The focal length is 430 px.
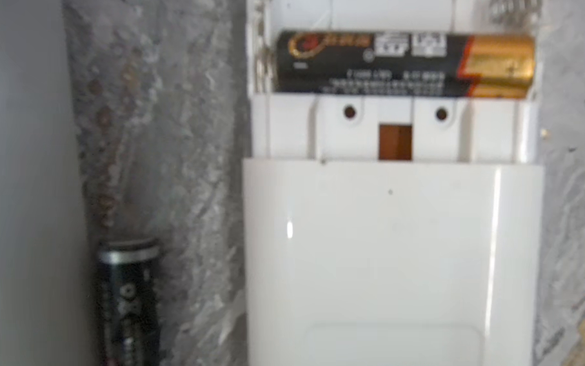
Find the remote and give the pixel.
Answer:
(392,294)

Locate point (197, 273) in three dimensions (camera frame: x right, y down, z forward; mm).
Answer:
(-18, 18, 93)

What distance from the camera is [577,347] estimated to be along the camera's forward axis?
89 mm

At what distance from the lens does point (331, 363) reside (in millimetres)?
73

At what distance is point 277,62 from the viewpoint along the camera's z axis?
0.249 feet

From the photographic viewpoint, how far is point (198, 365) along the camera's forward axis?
0.094 metres

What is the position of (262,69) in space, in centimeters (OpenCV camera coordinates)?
(-0.4, -1.8, 8.1)

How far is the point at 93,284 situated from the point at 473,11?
0.278 feet

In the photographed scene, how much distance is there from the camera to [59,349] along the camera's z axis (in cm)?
8.1

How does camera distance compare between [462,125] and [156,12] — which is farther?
[156,12]

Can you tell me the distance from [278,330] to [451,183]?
37mm

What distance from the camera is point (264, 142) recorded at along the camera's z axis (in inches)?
3.01

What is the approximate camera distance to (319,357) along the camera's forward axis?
0.073m

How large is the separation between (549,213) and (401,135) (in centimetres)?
4.3

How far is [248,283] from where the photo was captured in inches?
3.10

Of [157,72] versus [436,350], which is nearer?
[436,350]

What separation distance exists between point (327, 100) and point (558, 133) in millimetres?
53
